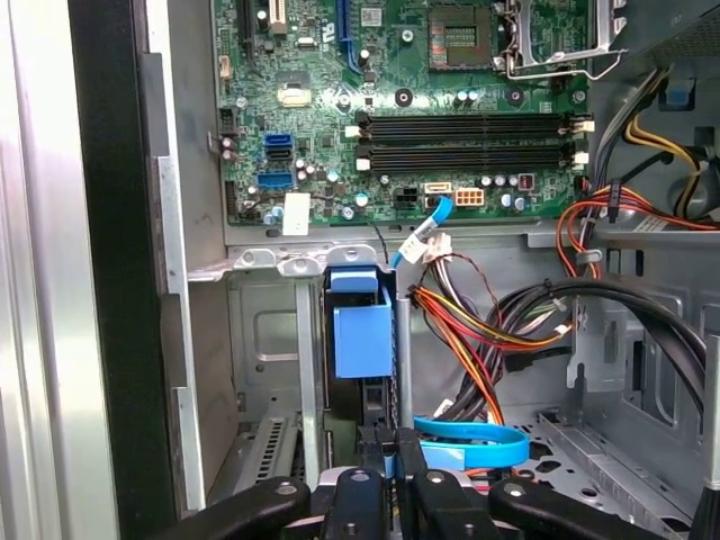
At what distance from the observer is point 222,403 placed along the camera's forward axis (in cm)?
26.8

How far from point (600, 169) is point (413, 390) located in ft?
0.66

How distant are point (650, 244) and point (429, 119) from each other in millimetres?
151

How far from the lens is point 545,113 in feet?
0.98

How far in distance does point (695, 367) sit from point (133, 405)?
0.780ft

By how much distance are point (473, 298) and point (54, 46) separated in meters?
0.33

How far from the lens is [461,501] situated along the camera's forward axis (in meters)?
0.10

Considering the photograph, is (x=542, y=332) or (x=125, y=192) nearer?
(x=125, y=192)

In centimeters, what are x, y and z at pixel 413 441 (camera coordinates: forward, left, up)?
(14.2, -1.7, -5.3)

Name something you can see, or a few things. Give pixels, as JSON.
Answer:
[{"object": "light-blue flat data cable", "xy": [477, 440]}]

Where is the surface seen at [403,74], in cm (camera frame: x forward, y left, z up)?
(29.1, -2.8, 13.2)

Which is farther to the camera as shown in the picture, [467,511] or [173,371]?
[173,371]

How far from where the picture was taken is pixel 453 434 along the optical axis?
21.3 centimetres

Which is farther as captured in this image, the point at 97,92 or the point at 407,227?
the point at 407,227

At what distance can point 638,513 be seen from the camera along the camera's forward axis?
21.4cm

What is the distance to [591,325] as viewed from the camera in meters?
0.27

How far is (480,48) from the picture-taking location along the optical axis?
0.953 feet

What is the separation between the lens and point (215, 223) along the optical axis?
0.28m
